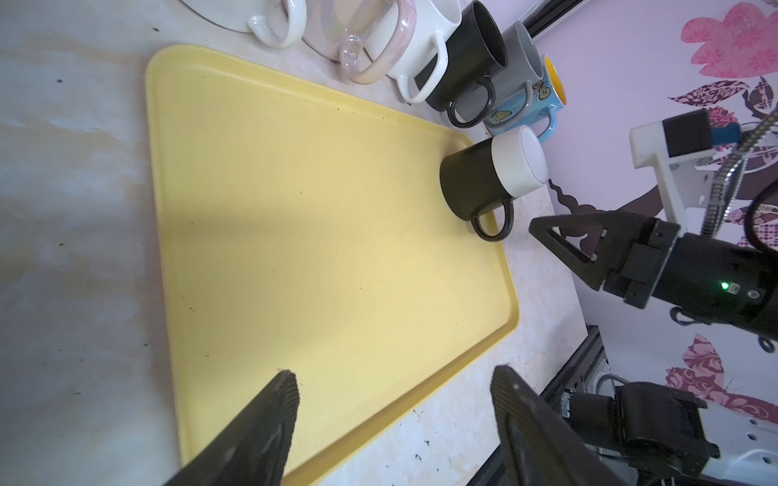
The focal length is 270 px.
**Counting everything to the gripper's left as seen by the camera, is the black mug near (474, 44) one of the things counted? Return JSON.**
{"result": "no"}

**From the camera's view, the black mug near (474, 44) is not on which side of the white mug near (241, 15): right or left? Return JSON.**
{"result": "left"}

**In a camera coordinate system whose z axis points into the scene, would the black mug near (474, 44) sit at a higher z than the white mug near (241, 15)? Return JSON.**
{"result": "yes"}

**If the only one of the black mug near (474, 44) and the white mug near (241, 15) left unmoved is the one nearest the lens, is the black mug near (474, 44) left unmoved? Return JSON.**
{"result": "no"}

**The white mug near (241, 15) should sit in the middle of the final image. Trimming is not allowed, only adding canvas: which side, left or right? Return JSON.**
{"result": "left"}

